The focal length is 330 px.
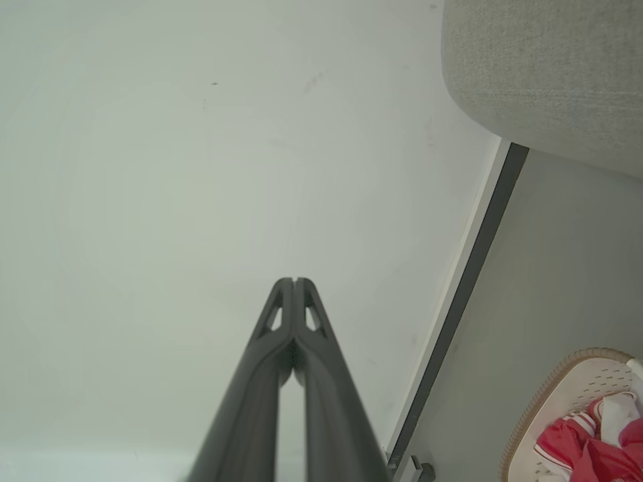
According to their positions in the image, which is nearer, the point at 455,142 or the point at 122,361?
the point at 455,142

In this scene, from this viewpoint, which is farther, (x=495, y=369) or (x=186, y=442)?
(x=186, y=442)

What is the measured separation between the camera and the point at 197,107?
0.56 meters

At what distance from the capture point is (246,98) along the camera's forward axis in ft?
1.84

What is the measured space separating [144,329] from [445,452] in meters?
0.82

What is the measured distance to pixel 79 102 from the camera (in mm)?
520

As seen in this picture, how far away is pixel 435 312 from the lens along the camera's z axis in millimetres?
813

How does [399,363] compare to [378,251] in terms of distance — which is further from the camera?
[399,363]

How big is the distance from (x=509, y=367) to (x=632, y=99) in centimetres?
62.7

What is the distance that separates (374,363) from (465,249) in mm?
373

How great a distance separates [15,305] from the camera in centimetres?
64.1

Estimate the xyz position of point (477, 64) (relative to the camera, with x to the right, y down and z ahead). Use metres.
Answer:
(0.130, -0.147, 0.289)

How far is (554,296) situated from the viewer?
0.58 meters

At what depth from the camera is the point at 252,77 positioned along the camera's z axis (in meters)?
0.55

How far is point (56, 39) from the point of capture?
1.574 feet

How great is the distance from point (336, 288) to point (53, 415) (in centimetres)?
84.5

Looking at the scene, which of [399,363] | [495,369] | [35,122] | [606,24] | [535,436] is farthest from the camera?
[399,363]

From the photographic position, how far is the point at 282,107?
575 millimetres

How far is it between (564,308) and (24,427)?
1.32 m

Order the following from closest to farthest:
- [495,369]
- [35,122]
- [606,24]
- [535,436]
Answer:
[606,24]
[535,436]
[35,122]
[495,369]

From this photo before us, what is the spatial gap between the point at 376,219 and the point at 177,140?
0.41 m

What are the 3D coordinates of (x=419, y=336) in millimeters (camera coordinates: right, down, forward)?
(250, 245, 840)

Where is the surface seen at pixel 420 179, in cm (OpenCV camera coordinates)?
(19.2, -11.9, 66.5)
